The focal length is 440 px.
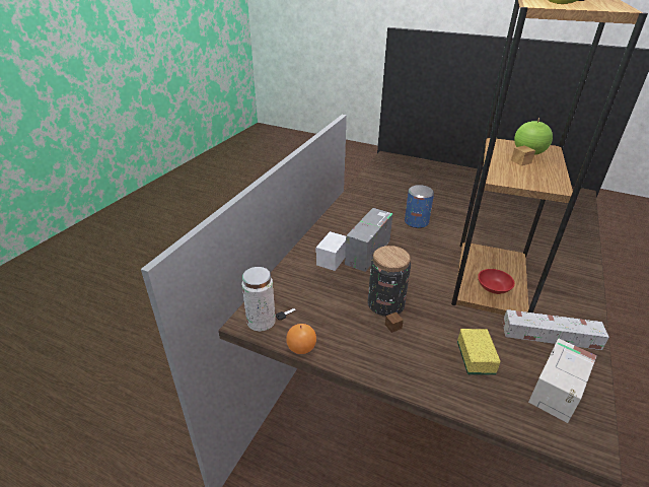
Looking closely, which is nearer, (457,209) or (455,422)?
(455,422)

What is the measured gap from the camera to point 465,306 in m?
1.038

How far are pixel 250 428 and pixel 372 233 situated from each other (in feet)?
3.325

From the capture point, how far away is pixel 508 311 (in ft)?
3.171

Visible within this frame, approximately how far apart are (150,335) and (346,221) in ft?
4.415

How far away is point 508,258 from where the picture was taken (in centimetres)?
117.1

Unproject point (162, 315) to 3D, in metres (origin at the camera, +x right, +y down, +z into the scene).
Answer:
(-0.380, 0.168, 1.034)

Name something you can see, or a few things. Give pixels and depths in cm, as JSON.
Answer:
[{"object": "box", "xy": [331, 251], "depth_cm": 111.6}, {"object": "block", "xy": [522, 155], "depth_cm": 91.7}]

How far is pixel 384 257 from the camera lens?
3.126ft

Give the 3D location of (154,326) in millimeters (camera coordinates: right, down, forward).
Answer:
(-857, 417, 2221)

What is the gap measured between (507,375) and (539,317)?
166mm

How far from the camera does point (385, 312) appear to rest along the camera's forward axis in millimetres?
996

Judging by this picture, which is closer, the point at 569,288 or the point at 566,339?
the point at 566,339

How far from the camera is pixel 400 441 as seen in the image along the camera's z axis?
5.656ft

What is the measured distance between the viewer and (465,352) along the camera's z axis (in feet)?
2.912

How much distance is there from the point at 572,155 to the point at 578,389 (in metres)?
0.994

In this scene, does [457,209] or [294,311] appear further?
[457,209]

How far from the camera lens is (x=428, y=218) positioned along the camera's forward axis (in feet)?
4.278
